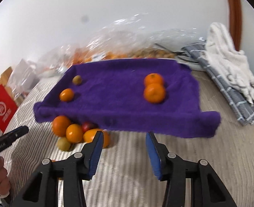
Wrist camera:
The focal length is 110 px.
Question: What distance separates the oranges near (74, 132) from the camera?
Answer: Looks like 166 mm.

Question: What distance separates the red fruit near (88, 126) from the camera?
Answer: Looks like 182 mm.

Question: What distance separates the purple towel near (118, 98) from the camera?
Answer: Looks like 241 mm.

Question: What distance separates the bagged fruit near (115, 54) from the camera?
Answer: Looks like 366 mm.

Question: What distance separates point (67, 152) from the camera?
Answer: Looks like 164 mm.

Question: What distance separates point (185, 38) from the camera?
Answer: Looks like 288 mm.

